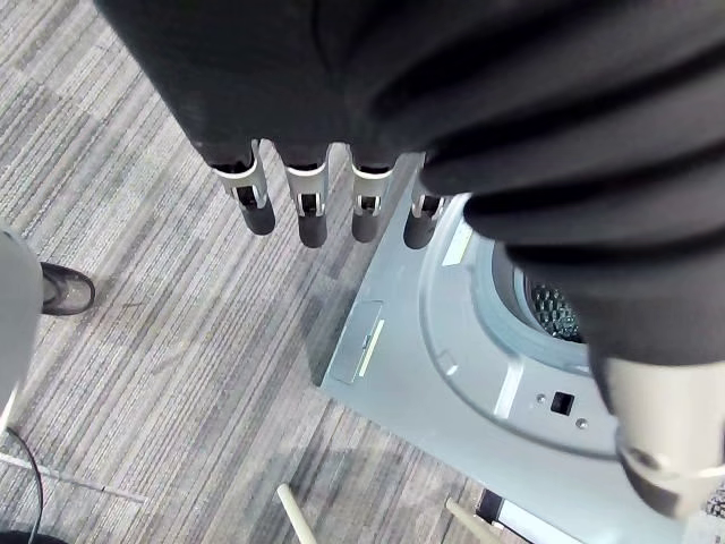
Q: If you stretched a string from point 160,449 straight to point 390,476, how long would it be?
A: About 0.434 m.
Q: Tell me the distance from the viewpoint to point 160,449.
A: About 0.532 m.
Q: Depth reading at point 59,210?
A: About 0.483 m.
